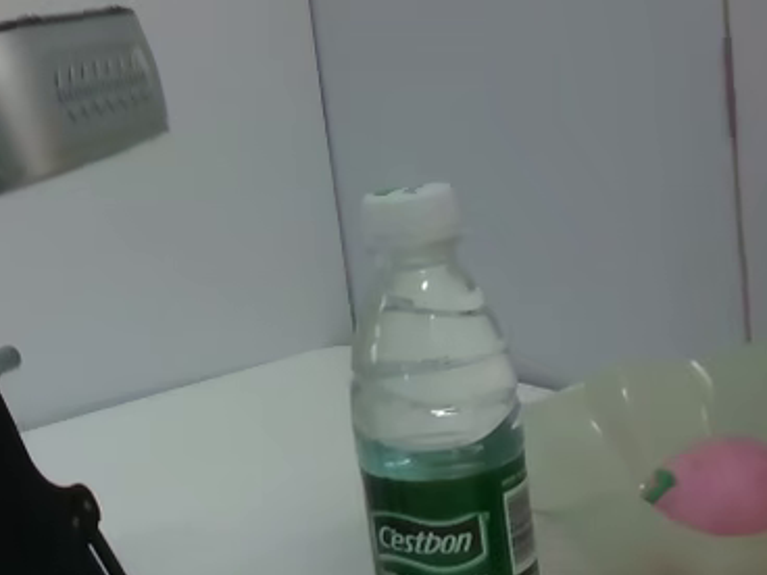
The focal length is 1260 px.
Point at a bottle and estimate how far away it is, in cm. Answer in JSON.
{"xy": [436, 421], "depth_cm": 42.6}
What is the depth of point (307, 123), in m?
0.95
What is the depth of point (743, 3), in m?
0.58
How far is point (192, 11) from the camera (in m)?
0.90
